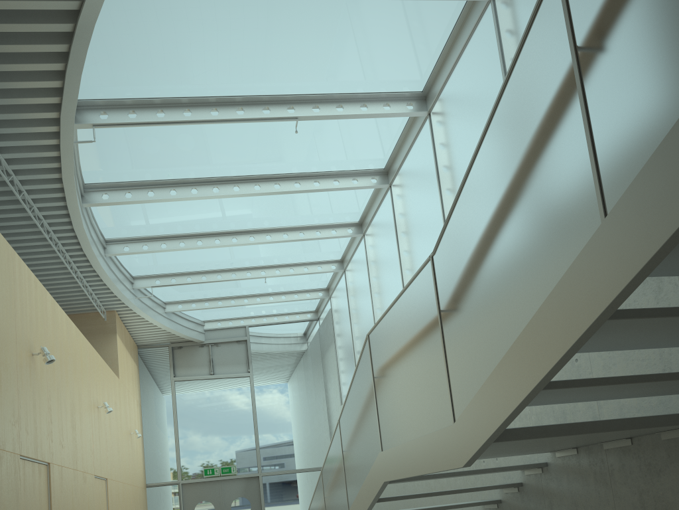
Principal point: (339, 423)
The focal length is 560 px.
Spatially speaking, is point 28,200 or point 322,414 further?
point 322,414

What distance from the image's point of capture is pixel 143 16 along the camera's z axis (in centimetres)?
518

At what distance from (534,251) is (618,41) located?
0.72 meters

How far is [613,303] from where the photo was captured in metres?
1.84

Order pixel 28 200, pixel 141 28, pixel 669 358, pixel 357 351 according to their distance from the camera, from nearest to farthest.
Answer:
pixel 669 358 < pixel 141 28 < pixel 28 200 < pixel 357 351

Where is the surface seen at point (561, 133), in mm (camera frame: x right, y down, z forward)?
(802, -1048, 2038)

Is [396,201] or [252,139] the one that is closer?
[252,139]

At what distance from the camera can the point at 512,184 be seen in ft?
7.82

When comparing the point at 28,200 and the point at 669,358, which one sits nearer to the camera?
the point at 669,358

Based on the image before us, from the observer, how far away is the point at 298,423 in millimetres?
14796

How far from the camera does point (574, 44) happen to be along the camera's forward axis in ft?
6.33

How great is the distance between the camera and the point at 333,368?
1383 centimetres

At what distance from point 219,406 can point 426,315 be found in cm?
1159

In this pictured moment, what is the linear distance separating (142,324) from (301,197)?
5428 mm

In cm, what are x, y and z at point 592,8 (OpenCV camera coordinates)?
(82, -135, 183)

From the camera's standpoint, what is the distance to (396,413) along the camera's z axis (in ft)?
13.7

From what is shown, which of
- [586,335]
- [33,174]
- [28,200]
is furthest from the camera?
[28,200]

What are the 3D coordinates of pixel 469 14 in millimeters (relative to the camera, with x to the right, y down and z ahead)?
(1337, -4219, 5811)

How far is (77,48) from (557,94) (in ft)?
14.8

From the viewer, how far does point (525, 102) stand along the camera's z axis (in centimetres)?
224

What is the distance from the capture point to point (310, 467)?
1469 cm

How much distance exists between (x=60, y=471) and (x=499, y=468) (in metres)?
4.97

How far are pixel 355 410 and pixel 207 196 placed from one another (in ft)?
15.0
